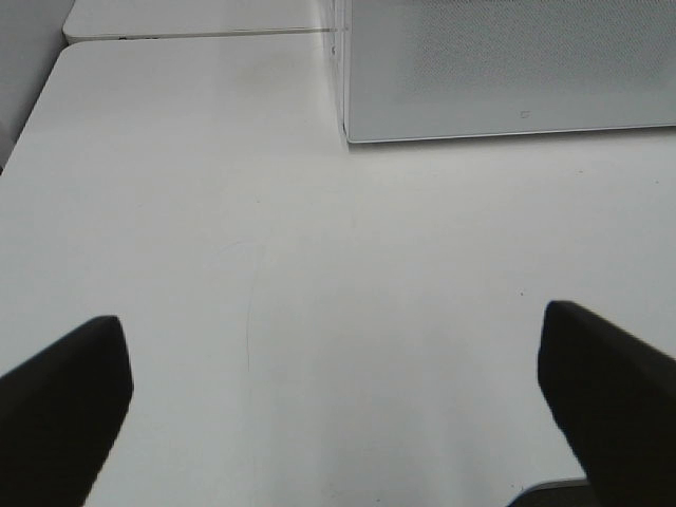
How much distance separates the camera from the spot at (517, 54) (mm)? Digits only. 468
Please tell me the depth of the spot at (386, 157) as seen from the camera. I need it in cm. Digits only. 53.1
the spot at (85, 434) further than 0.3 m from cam no
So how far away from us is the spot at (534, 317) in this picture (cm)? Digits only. 40.9
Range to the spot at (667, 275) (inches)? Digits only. 17.1
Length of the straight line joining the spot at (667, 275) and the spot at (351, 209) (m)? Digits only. 0.270
